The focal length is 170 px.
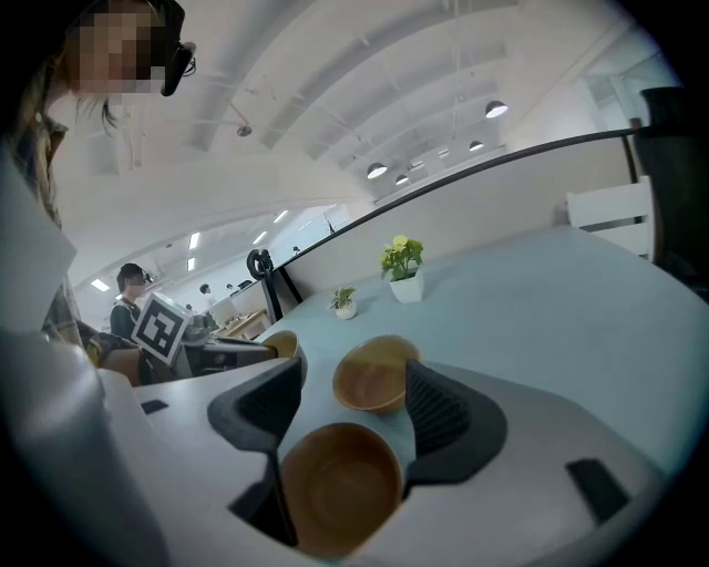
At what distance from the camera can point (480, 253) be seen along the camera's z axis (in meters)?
0.446

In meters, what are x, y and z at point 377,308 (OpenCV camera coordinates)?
(0.058, 0.085, 0.447)

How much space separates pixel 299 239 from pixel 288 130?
3357mm

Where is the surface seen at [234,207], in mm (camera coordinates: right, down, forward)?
(-2253, -1292, 2545)

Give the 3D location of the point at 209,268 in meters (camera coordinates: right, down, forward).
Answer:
(-4.322, -0.258, 3.987)

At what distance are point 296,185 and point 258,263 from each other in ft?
12.133

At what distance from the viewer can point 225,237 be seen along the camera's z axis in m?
4.188

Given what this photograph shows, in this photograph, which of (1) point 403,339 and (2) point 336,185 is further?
(2) point 336,185

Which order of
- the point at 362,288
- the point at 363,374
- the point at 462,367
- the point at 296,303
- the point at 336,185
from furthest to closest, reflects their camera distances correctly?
the point at 336,185, the point at 296,303, the point at 362,288, the point at 363,374, the point at 462,367

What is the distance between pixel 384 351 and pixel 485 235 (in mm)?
541

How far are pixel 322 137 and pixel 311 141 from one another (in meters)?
0.296

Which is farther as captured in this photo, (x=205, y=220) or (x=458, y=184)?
(x=205, y=220)

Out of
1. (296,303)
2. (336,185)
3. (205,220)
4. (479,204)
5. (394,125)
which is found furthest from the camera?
(336,185)

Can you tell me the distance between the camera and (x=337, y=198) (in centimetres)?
493.0

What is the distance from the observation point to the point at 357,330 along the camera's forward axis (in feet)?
1.269

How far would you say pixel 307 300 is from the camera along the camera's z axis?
2.889 ft

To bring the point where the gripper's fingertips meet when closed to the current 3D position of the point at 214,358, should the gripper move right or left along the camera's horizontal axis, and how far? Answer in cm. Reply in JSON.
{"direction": "left", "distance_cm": 17.4}

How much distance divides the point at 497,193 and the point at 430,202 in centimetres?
23.3

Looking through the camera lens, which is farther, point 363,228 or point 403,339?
point 363,228

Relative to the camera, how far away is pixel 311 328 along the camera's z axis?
20.29 inches

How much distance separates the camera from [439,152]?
171.49 inches

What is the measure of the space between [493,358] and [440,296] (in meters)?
0.203

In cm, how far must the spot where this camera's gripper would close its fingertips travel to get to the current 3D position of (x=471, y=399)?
7.9

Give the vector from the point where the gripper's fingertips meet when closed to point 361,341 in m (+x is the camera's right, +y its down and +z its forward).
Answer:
(0.019, 0.083, 0.231)

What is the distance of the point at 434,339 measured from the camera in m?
0.249

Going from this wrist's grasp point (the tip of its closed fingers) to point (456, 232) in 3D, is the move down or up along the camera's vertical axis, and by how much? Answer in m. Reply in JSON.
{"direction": "up", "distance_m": 0.213}

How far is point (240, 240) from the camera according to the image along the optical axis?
4.595 m
